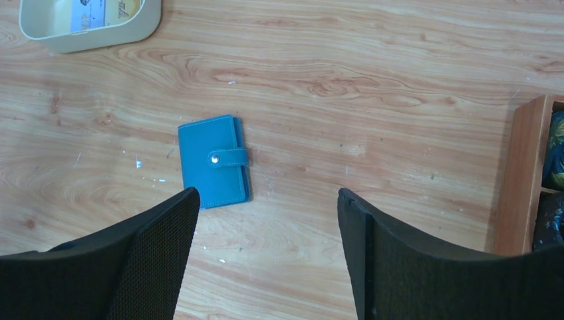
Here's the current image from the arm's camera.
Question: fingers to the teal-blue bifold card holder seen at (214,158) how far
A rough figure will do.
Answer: roughly 8 inches

